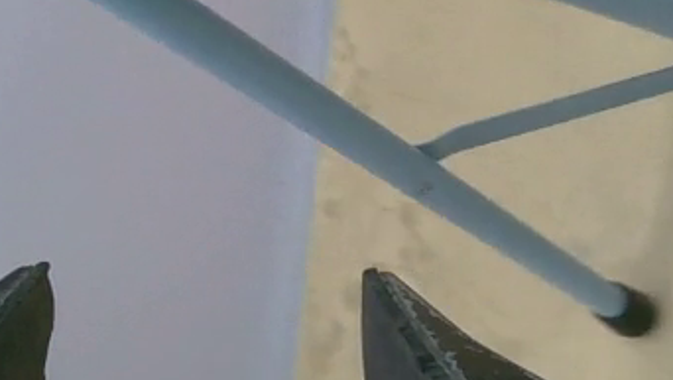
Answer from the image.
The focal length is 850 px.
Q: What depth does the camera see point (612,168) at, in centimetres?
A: 39.0 centimetres
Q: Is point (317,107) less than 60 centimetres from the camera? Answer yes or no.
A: Yes
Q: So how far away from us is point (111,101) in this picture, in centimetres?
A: 55.5 centimetres
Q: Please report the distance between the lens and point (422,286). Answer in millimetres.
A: 487 millimetres
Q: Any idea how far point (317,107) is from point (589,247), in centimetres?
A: 21.2 centimetres
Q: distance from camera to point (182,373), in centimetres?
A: 58.4 centimetres
